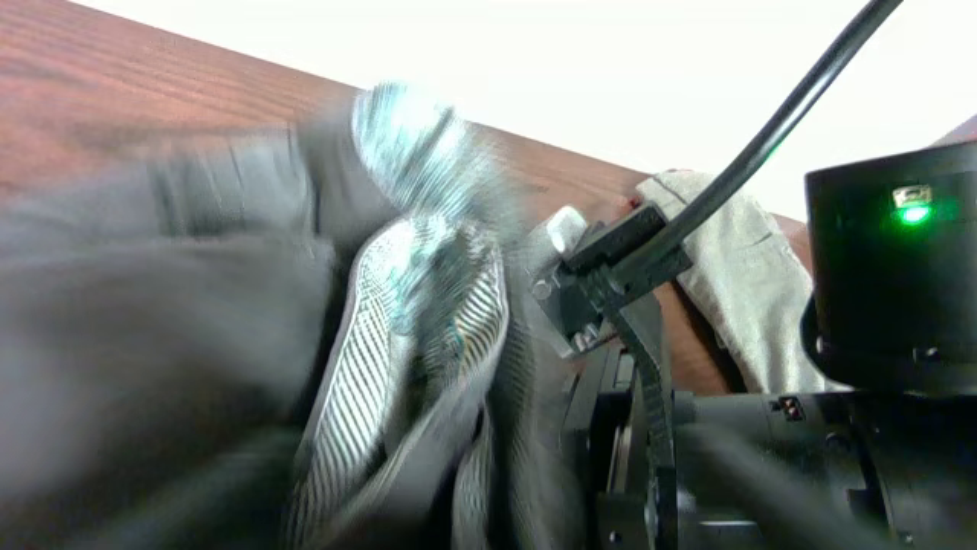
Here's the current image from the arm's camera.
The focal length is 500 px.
| the grey cloth at pixel x=744, y=283 forward separation from the gripper tips along the tool axis (cm) | 31 |
| the grey cloth at pixel x=744, y=283 left or right of hand | right |
